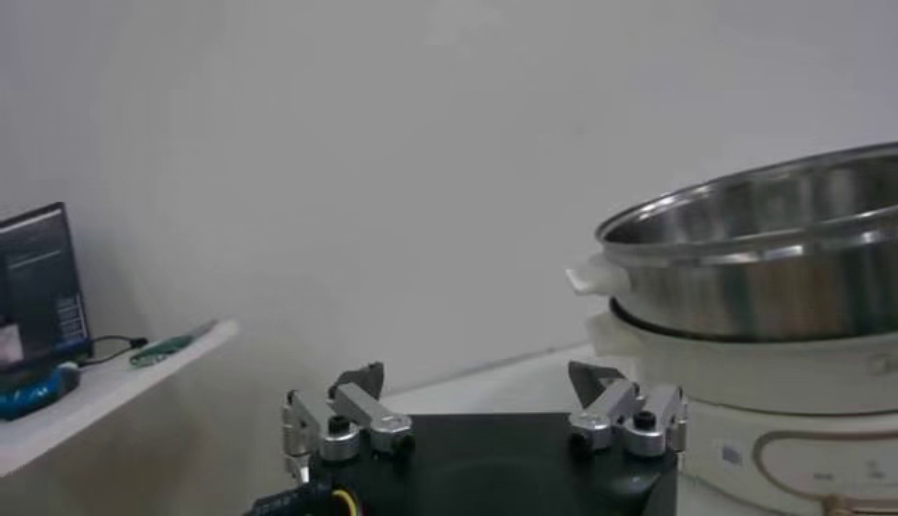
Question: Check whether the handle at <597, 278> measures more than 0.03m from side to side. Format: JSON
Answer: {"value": true}

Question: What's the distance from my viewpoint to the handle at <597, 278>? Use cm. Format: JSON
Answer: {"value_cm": 38.8}

